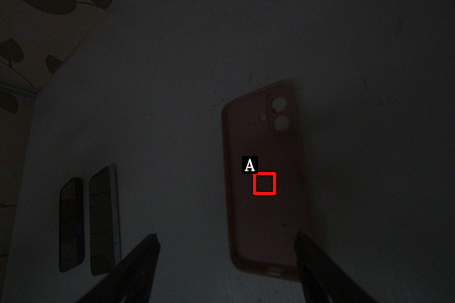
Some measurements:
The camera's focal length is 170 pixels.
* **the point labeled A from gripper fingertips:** 74 millimetres
